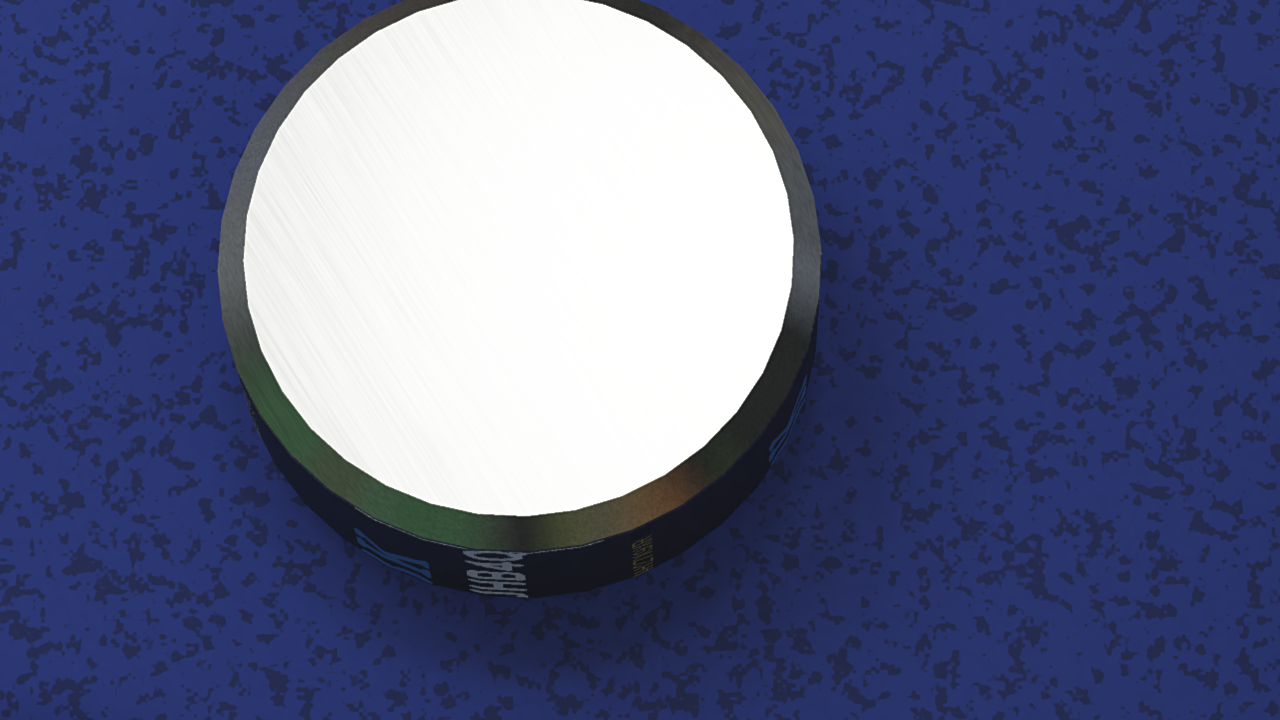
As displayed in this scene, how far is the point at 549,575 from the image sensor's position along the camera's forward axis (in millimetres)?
707

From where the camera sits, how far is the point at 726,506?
714 millimetres

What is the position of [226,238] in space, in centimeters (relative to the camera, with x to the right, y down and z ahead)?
(-5.8, -1.7, 70.6)

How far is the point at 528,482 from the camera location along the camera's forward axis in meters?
0.69

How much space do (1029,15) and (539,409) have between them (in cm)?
10.7

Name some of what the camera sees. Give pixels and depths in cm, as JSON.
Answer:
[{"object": "can", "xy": [522, 289], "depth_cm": 70.0}]

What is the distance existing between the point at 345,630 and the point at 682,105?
0.09 m

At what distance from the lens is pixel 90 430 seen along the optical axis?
73.1 cm

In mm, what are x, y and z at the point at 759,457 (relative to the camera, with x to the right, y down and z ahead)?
(17, 14, 708)

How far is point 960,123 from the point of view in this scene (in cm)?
74.3

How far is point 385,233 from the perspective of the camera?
70.2cm

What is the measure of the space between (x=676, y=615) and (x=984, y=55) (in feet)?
0.32

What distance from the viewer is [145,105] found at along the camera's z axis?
74.6 cm

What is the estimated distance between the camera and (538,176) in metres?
0.70
